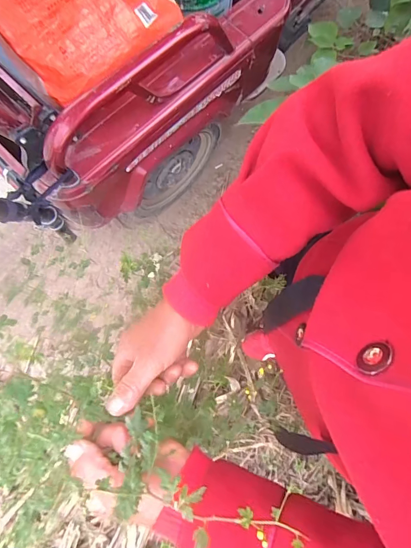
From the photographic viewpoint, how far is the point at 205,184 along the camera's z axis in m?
1.342

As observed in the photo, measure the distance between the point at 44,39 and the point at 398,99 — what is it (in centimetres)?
66.9

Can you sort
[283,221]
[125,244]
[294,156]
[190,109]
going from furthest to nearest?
[125,244] > [190,109] > [283,221] > [294,156]

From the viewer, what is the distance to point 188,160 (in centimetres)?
110.2

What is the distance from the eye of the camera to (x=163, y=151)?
0.871m

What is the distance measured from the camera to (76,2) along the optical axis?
600 mm

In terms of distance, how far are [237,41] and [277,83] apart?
1.438 feet

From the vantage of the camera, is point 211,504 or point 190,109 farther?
point 190,109

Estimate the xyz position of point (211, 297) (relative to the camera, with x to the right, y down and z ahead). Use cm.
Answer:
(0.6, 1.9, 34.0)

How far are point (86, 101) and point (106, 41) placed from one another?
20.5cm

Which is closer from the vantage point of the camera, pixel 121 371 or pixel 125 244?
pixel 121 371

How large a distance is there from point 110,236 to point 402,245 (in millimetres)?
1196

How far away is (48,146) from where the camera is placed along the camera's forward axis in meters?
0.599

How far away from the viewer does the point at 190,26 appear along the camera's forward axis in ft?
1.960

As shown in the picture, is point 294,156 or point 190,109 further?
point 190,109

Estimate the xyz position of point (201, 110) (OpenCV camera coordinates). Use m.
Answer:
(-0.010, -0.422, 0.858)

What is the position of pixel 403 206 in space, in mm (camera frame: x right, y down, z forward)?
(126, -45, 225)

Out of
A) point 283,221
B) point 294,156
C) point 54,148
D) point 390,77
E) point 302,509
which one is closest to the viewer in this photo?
point 390,77

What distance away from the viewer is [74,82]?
2.157ft

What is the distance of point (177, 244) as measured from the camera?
4.301ft

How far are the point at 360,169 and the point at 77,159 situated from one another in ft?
2.059

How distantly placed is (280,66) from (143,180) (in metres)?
0.643

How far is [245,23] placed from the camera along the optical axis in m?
0.779
